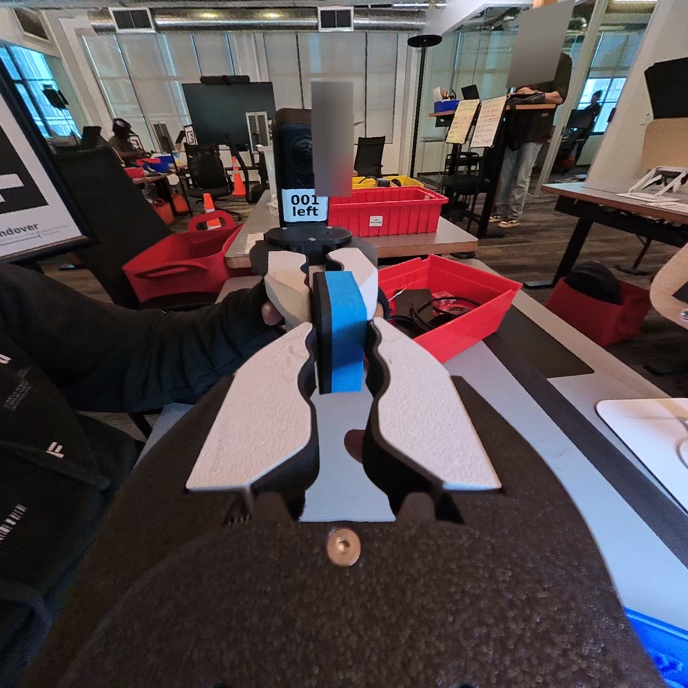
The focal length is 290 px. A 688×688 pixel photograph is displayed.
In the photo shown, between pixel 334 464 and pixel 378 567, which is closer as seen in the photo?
pixel 378 567

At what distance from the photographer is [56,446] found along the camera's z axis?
0.974 feet

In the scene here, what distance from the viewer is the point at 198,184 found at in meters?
4.182

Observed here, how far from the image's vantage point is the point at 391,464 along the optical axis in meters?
0.069

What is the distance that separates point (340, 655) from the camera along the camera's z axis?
0.127ft

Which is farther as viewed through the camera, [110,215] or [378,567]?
[110,215]

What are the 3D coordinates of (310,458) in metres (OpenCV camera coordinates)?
(-0.008, 0.028, 0.071)

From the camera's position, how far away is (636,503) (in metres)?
0.311

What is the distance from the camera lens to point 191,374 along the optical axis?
1.252 feet

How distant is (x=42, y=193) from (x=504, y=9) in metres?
6.930

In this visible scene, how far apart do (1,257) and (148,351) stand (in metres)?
0.456

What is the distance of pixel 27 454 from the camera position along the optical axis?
273 millimetres

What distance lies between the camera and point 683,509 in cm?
30.5

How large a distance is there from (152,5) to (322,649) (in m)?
7.025

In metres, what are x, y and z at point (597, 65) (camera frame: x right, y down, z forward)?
(3.595, -3.950, 4.087)

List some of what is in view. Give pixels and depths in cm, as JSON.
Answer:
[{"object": "larger red bin", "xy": [387, 210], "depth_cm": 88.6}]

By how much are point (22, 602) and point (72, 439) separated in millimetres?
137

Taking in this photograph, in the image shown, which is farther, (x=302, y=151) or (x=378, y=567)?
(x=302, y=151)
